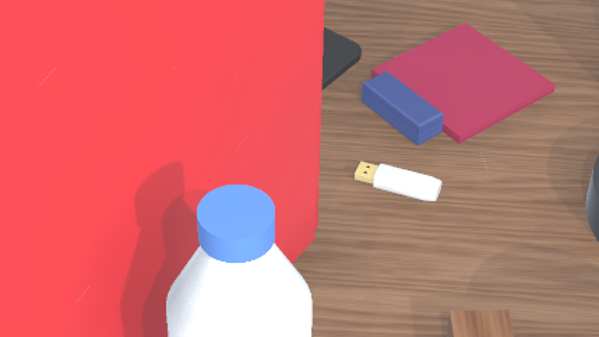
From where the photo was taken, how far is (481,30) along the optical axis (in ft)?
2.810

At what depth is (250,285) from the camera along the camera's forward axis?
1.584ft

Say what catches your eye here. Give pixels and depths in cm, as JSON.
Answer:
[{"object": "plug", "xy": [400, 181], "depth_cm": 73.1}, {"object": "tile", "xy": [468, 80], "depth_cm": 80.6}]

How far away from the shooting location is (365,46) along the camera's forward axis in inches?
33.13

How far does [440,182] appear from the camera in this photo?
0.731 m
